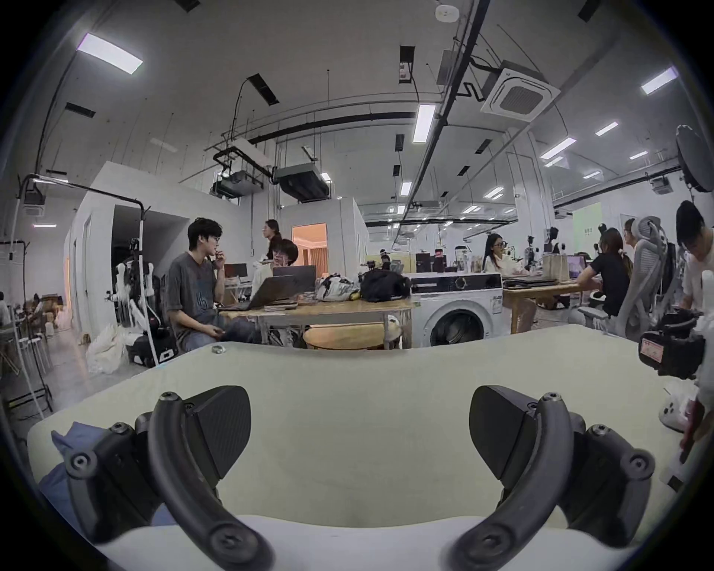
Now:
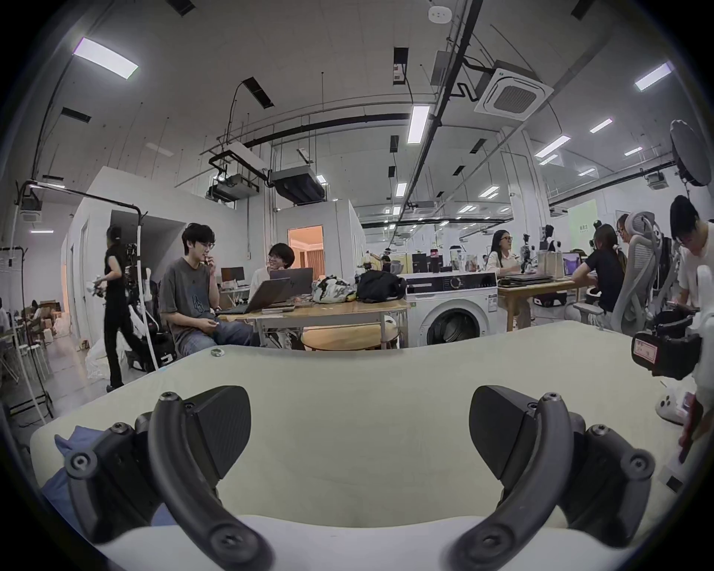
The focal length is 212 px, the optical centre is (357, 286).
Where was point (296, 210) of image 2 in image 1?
[300, 208]
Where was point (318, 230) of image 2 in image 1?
[322, 228]
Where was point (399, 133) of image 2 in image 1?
[404, 132]
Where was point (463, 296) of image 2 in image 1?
[467, 296]
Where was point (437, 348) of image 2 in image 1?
[440, 349]
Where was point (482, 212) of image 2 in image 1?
[486, 213]
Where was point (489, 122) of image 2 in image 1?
[495, 122]
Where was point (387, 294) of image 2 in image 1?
[391, 293]
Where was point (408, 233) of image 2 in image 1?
[411, 233]
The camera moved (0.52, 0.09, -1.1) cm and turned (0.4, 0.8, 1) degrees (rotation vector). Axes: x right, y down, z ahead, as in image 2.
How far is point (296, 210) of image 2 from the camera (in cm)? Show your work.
Same point in image 1: (300, 208)
Lens distortion: small
With the camera's turn undone = (300, 208) rotated by (-0.4, -0.8, -1) degrees = (296, 210)
Shift in x = 296 − 296 = 0 px, too small to triangulate
Depth ≈ 600.2 cm
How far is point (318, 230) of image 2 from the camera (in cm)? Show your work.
Same point in image 1: (322, 228)
Lens distortion: small
With the camera's turn undone = (322, 228) rotated by (-0.4, -0.8, -1) degrees = (318, 230)
Shift in x = 318 − 318 = 0 px, too small to triangulate
Depth ≈ 613.7 cm
